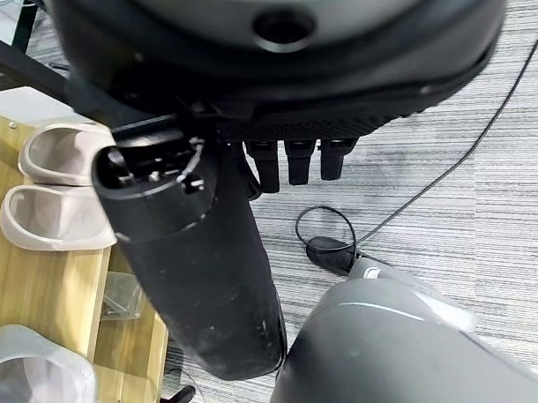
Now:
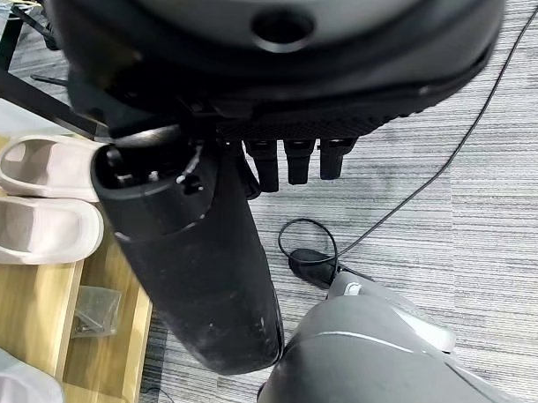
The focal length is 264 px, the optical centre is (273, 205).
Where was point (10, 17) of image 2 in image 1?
[24, 3]
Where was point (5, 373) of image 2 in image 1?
[39, 354]
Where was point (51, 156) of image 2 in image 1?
[76, 145]
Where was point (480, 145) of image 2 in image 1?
[506, 129]
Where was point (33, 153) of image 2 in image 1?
[59, 142]
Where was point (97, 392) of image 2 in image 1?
[123, 373]
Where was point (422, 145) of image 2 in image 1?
[445, 130]
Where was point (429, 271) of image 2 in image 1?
[450, 259]
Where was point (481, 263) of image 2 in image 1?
[504, 251]
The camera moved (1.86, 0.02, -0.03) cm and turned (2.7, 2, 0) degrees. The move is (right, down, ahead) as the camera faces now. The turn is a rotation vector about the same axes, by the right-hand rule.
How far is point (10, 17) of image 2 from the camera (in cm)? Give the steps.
Match in image 1: (24, 3)
Lens distortion: too large to triangulate
Estimated depth ≈ 90.6 cm
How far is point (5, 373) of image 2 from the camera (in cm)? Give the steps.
Match in image 1: (39, 354)
Lens distortion: too large to triangulate
Estimated depth ≈ 34.1 cm
